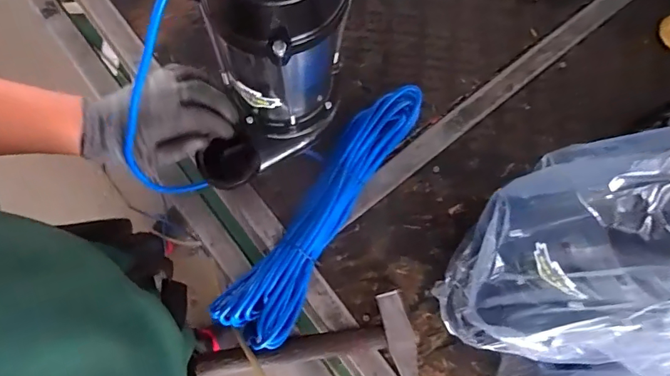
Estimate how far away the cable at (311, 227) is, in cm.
61.9
